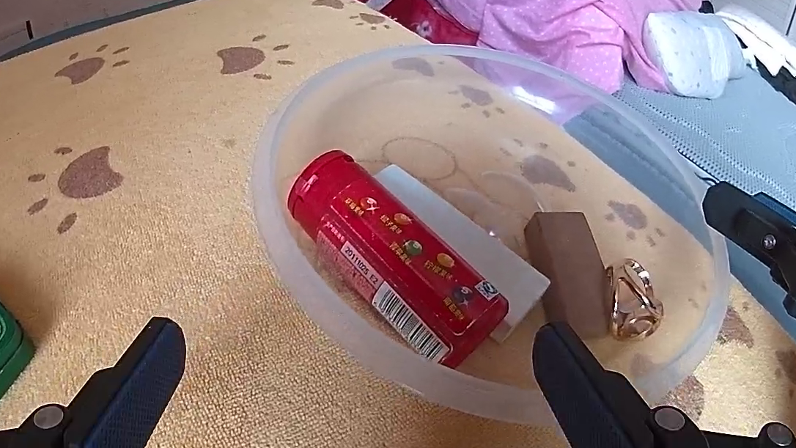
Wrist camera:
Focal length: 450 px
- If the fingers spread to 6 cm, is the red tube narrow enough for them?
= yes
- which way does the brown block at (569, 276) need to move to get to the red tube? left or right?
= left
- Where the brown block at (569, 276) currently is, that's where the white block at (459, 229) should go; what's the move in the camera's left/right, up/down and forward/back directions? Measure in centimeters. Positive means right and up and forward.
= (4, -2, -2)
